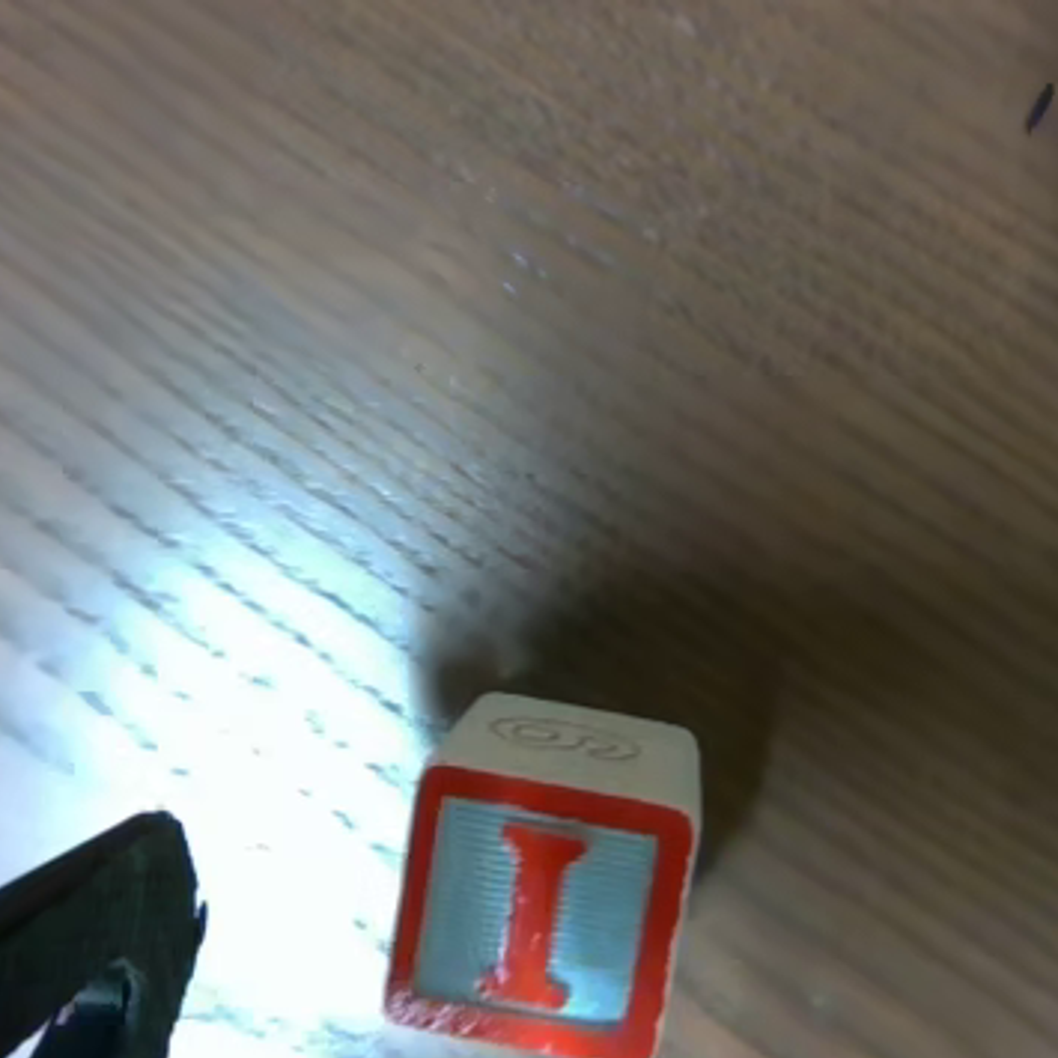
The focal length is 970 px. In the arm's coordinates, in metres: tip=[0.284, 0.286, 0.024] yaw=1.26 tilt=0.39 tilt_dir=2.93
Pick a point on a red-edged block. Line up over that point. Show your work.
Red-edged block: pixel (558, 803)
Spot straight below the gripper: (638, 866)
Error right in the image: about -0.008 m
Error up in the image: about 0.007 m
Image right, in the arm's axes = (cos(yaw), sin(yaw)) = (cos(1.26), sin(1.26)) = (0.306, 0.952)
Image up, in the arm's axes = (-sin(yaw), cos(yaw)) = (-0.952, 0.306)
Move = error right * image right + error up * image up = -0.008 * (0.306, 0.952) + 0.007 * (-0.952, 0.306) = (-0.009, -0.005) m
New position = tip + move = (0.284, 0.286) + (-0.009, -0.005) = (0.275, 0.281) m
Distance to move = sqrt((-0.009)^2 + (-0.005)^2) = 0.010 m
Lined up to begin with (within 0.02 m)? 0.010 < 0.02, so yes
